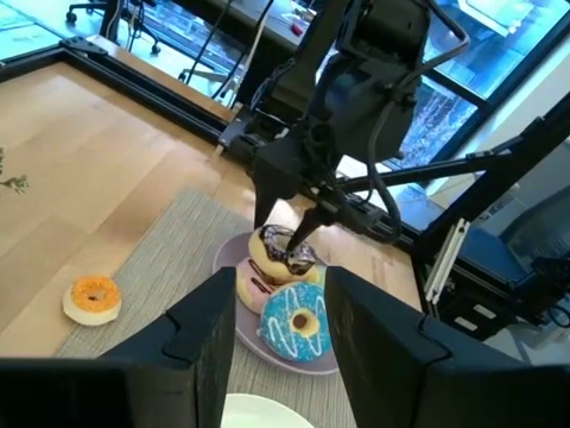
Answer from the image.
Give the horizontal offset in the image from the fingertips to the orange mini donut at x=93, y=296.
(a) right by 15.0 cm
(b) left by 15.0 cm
b
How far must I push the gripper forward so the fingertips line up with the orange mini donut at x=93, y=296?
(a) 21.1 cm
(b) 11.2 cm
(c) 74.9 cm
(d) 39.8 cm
a
